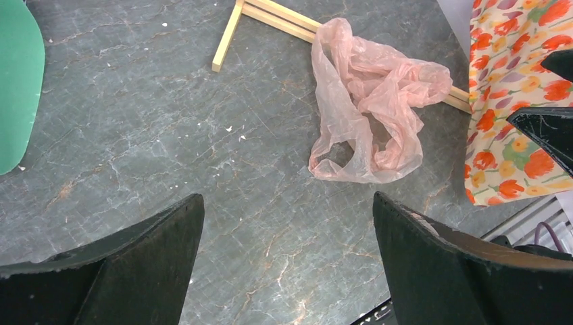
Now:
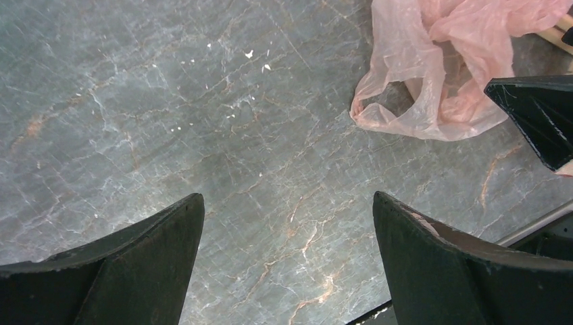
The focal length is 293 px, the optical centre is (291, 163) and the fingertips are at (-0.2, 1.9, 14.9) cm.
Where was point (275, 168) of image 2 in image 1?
[252, 213]
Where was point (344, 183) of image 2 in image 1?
[307, 222]
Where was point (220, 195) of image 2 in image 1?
[209, 237]
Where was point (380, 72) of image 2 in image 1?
[327, 136]
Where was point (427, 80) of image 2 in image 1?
[359, 140]
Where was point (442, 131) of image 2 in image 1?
[375, 175]
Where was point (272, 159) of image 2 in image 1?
[249, 206]
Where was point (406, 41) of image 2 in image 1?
[341, 115]
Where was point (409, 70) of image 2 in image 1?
[345, 134]
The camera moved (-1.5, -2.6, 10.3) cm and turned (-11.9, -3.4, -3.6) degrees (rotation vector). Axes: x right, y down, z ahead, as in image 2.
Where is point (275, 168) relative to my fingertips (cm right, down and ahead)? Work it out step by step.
In image 1: (252, 213)
Lens distortion: small
Without the rotation = (252, 213) rotated by (11.9, 3.4, 3.6) degrees = (269, 150)
Shift in y = 150 − 168 = -18 px
Pixels from centre = 150 − 163 = -13 px
Depth = (focal length × move down − pixels from centre × move ahead) / shift = (293 × (-2.6) − (-13) × 10.3) / (-18) = (-761.8 − (-133.9)) / (-18) = -627.9 / (-18) = 34.9 cm
Right of the camera = (x − centre x) × depth / focal length = (275 − 291) × 34.9 / 293 = -1.9 cm
Down from the camera = (y − centre y) × depth / focal length = (168 − 163) × 34.9 / 293 = 0.6 cm
Offset = (right, down, depth) − fingertips = (-1.9, 0.6, 34.9) − (-0.2, 1.9, 14.9) = (-1.7, -1.3, 20.0) cm
Is that point where the fingertips would close? no
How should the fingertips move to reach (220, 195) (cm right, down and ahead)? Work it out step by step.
In image 1: (209, 237)
Lens distortion: small
Without the rotation = (209, 237) rotated by (11.9, 3.4, 3.6) degrees = (227, 170)
Shift in y = 170 − 195 = -25 px
Pixels from centre = 170 − 163 = 7 px
Depth = (focal length × move down − pixels from centre × move ahead) / shift = (293 × (-2.6) − 7 × 10.3) / (-25) = (-761.8 − 72.1) / (-25) = -833.9 / (-25) = 33.4 cm
Right of the camera = (x − centre x) × depth / focal length = (220 − 291) × 33.4 / 293 = -8.1 cm
Down from the camera = (y − centre y) × depth / focal length = (195 − 163) × 33.4 / 293 = 3.6 cm
Offset = (right, down, depth) − fingertips = (-8.1, 3.6, 33.4) − (-0.2, 1.9, 14.9) = (-7.9, 1.7, 18.5) cm
Is that point where the fingertips would close? no
